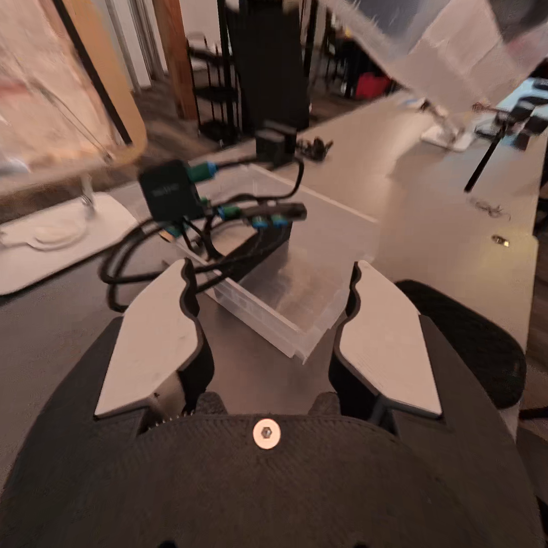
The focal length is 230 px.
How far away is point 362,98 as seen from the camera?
3757 mm

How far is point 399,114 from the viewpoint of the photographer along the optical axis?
1.104m

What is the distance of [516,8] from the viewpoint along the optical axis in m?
0.221

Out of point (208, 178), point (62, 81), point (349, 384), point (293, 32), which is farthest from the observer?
point (293, 32)

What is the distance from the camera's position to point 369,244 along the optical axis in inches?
13.41

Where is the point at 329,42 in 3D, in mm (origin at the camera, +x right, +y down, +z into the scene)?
(876, -3627, 3610)

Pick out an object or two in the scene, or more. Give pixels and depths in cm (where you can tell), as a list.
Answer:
- HDMI cables [225, 258]
- black switch [170, 189]: 25.3 cm

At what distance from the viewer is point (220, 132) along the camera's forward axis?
226.3 centimetres

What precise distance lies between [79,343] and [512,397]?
522mm

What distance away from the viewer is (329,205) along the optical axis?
0.352 meters

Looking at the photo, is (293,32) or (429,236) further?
(293,32)

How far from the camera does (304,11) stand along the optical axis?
329.1cm

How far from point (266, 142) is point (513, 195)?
0.740 metres

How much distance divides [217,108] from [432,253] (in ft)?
10.804

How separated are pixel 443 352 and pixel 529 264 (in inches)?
22.67

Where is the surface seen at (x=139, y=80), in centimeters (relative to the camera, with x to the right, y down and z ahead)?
(-186.9, -270.0, 320.6)

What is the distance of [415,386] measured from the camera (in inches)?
2.46

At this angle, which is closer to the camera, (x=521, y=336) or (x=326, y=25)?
(x=521, y=336)
